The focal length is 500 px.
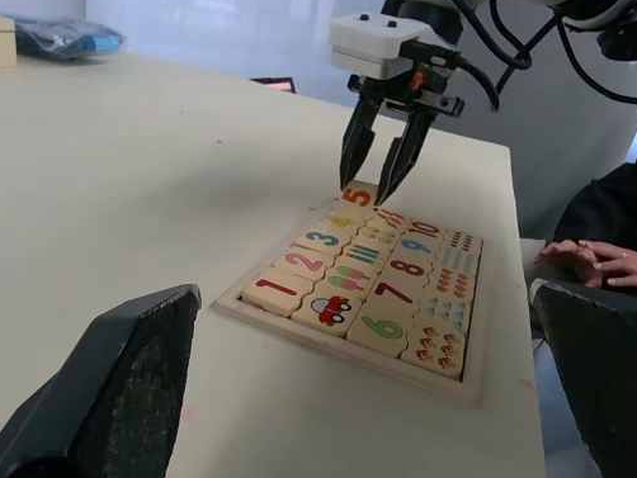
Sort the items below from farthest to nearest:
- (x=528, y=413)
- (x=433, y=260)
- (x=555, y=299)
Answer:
(x=433, y=260) > (x=528, y=413) > (x=555, y=299)

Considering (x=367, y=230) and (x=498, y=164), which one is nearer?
(x=367, y=230)

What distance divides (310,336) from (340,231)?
0.126m

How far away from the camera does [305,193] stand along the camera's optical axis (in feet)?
1.347

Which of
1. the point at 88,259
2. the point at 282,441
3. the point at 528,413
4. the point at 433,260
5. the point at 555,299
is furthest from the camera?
the point at 433,260

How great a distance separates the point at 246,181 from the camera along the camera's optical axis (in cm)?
41.0

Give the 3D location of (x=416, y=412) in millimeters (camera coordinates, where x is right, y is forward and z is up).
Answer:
(41, 205, -72)

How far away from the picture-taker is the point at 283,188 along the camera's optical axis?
1.346 feet

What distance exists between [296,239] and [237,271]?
0.061m

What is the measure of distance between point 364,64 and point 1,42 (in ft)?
1.657

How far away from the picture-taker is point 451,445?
7.56 inches

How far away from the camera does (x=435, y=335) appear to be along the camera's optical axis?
0.828 ft

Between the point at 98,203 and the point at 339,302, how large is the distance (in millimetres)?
173

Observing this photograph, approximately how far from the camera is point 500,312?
294mm

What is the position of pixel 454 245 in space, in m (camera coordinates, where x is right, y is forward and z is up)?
(0.100, 0.363, -0.004)

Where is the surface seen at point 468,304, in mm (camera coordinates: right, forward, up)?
(88, 289, -38)

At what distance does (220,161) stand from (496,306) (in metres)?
0.263

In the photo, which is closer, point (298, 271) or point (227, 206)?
point (298, 271)

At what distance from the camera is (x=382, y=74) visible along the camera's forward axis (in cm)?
33.0

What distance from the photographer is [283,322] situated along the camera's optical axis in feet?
0.789

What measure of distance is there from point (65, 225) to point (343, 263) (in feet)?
0.536

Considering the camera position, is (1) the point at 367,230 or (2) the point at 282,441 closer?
(2) the point at 282,441

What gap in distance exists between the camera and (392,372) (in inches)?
8.80
